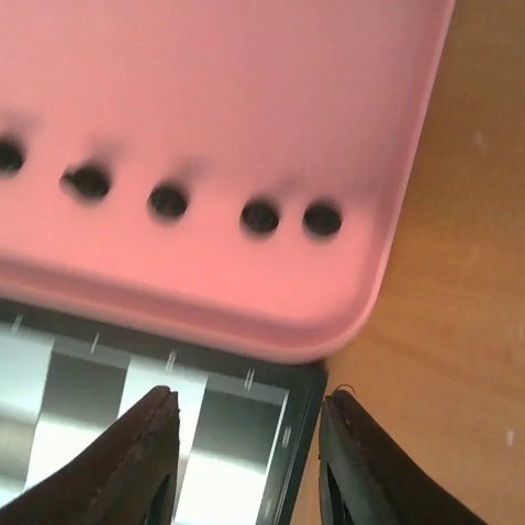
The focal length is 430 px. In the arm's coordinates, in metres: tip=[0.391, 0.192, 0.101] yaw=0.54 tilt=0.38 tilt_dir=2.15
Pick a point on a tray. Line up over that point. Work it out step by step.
Tray: pixel (259, 113)
Spot straight below the gripper: (258, 330)
Gap right in the image ≈ 0.000 m
Gap up in the image ≈ 0.087 m
Image right, in the arm's axes = (cos(yaw), sin(yaw)) = (cos(0.54), sin(0.54)) = (0.858, 0.514)
Image up, in the arm's axes = (-sin(yaw), cos(yaw)) = (-0.514, 0.858)
Move = gap right × image right + gap up × image up = 0.000 × (0.858, 0.514) + 0.087 × (-0.514, 0.858) = (-0.045, 0.075) m
Target = tip + move = (0.391, 0.192) + (-0.045, 0.075) = (0.346, 0.267) m
Length of the move = √((-0.045)² + 0.075²) = 0.087 m
Lined up to begin with (within 0.02 m)? 0.087 ≥ 0.02, so no
